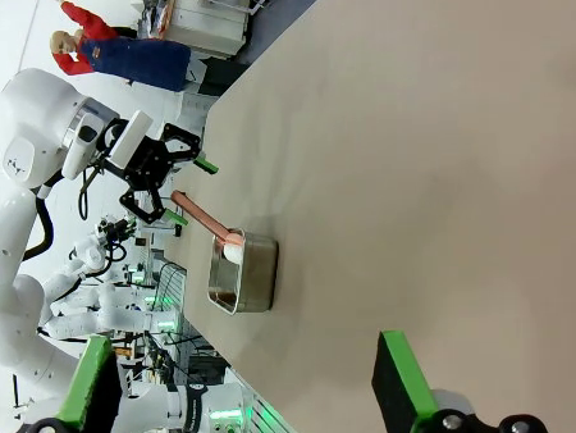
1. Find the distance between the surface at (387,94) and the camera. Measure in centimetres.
45.6 centimetres
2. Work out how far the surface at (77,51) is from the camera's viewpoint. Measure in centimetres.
275.2 centimetres
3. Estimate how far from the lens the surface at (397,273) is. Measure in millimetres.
407 millimetres
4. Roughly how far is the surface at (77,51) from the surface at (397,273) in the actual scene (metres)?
3.009 metres
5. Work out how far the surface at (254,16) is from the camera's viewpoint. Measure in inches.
168.4 inches
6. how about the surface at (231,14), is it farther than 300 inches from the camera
Nope
